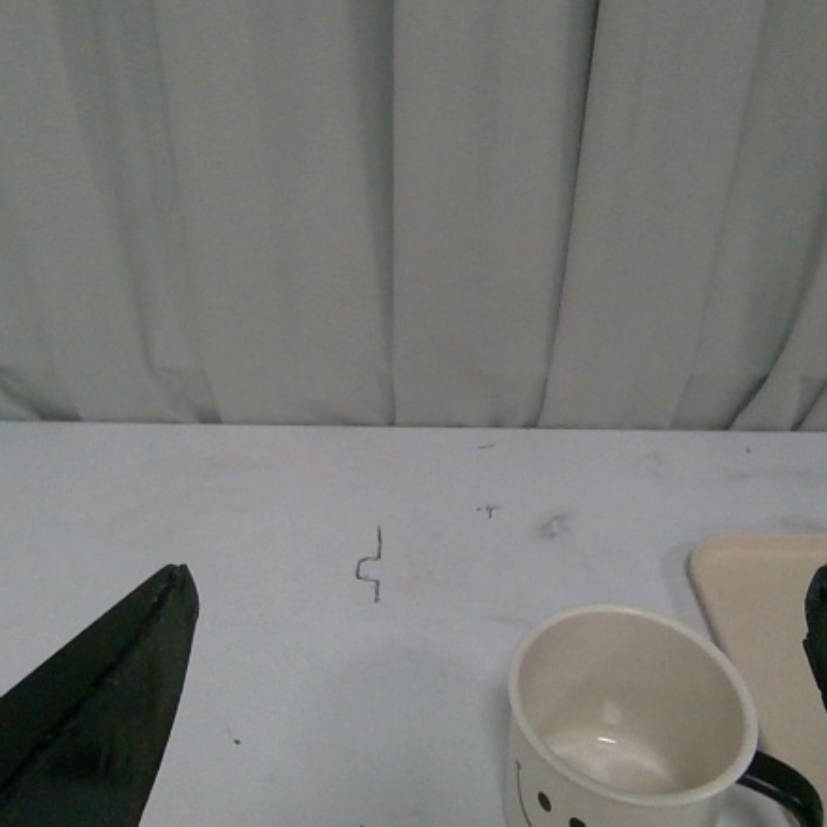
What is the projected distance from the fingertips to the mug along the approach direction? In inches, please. 6.6 inches
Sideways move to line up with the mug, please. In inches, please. right: 3.8 inches
